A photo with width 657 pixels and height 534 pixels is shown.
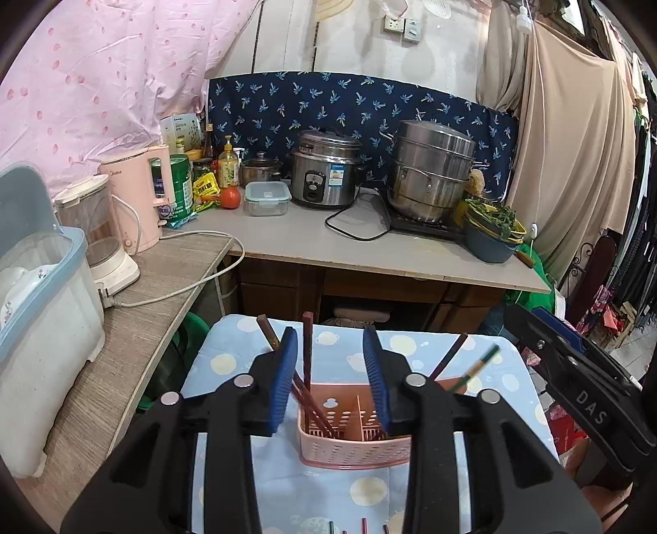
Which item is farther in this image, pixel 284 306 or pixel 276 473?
pixel 284 306

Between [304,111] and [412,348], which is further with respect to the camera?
[304,111]

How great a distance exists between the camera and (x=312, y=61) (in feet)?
2.86

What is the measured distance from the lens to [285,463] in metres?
0.27

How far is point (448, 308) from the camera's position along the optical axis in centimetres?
88.7

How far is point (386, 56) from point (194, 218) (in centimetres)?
107.8

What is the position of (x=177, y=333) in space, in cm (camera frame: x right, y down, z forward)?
(-41.5, 18.2, 58.4)

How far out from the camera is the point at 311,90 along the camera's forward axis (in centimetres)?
87.0

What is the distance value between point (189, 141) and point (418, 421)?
1.17 metres

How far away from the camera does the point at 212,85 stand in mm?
843

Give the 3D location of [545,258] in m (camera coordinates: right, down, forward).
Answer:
(1.236, -0.048, 1.050)

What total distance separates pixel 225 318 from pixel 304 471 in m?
0.34

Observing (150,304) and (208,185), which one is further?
(208,185)

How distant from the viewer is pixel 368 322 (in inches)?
47.34

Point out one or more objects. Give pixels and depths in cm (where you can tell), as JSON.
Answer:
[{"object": "pink kettle", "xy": [140, 197], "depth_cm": 45.9}, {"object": "steel steamer pot", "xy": [431, 173], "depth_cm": 69.8}, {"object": "plastic dish bin", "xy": [37, 312]}, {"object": "rice cooker", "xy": [327, 173], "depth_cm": 79.7}, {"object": "green chopstick", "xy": [476, 366]}, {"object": "counter", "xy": [370, 247], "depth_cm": 71.1}]

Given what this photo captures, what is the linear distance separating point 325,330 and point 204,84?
114.6cm

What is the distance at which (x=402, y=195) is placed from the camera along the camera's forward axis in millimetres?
794

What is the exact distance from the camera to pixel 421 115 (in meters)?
0.90
